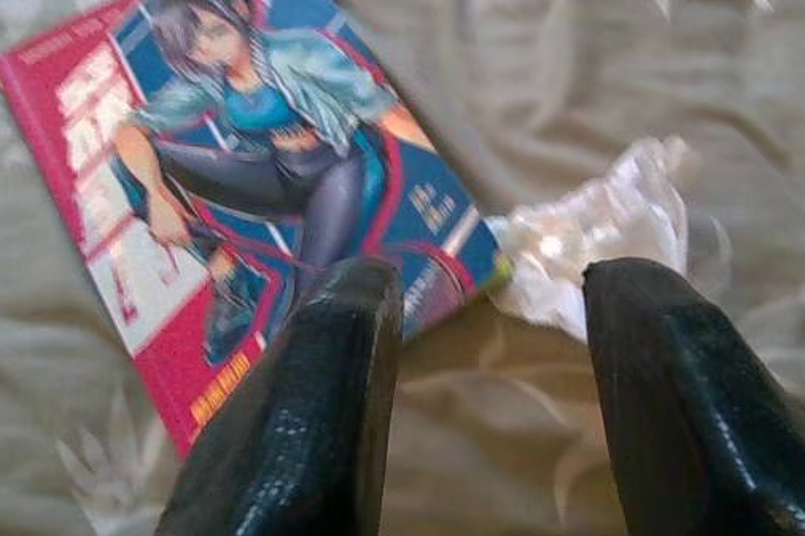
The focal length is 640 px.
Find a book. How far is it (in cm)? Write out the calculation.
Position in the image: (221, 139)
Endpoints: (83, 258), (396, 96)
Apparent span = √((396 − 83)² + (258 − 96)²) = 352 px
Actual span ≈ 14.0 cm
Depth = focal length × actual span / apparent span = 640 × 14.0 / 352 = 25.5 cm
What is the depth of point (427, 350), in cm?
25.1
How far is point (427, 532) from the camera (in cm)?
25.5
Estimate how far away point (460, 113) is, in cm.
28.1
